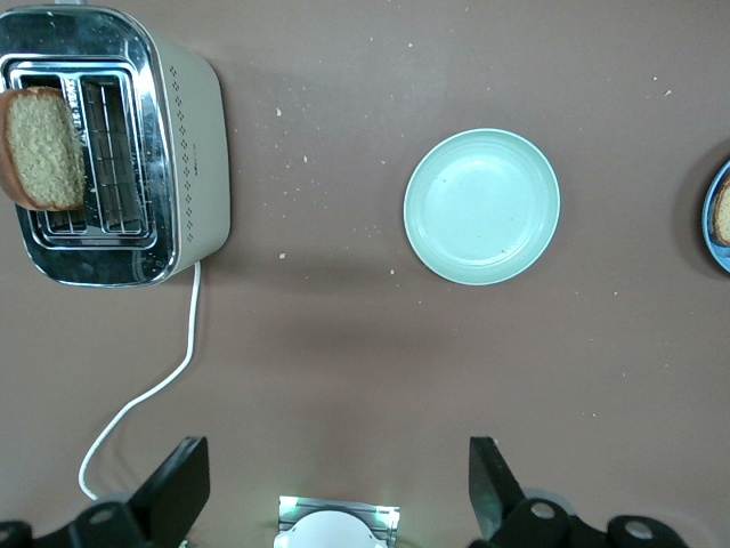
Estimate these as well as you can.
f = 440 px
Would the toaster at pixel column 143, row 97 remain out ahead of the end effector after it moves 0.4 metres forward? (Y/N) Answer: N
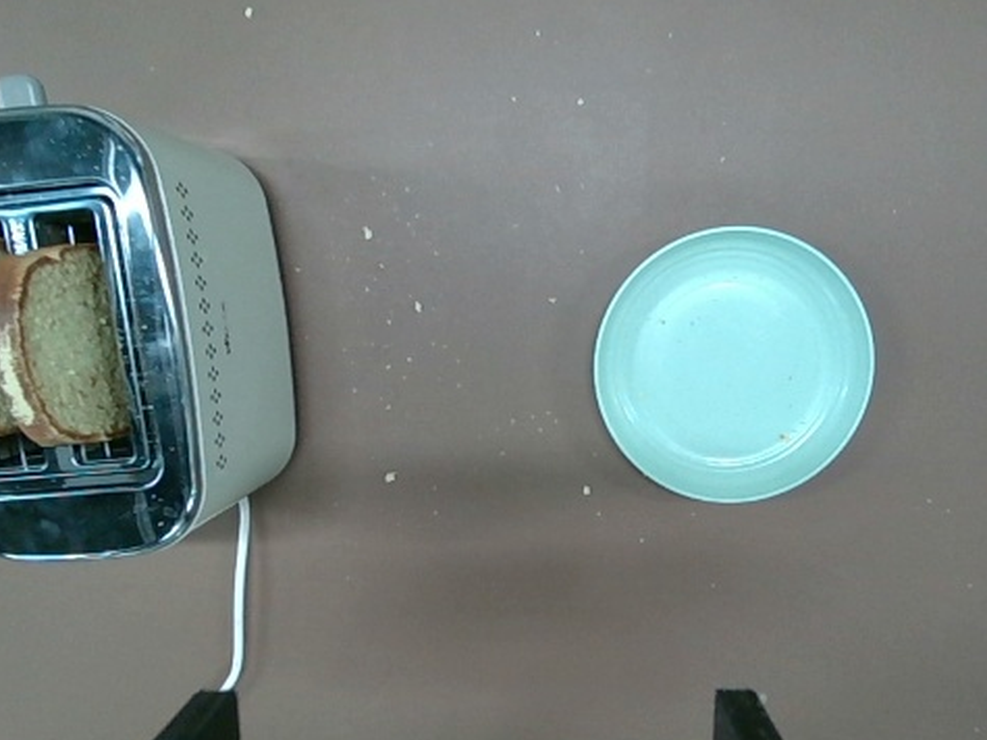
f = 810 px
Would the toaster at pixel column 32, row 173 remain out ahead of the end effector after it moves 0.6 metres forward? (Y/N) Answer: N
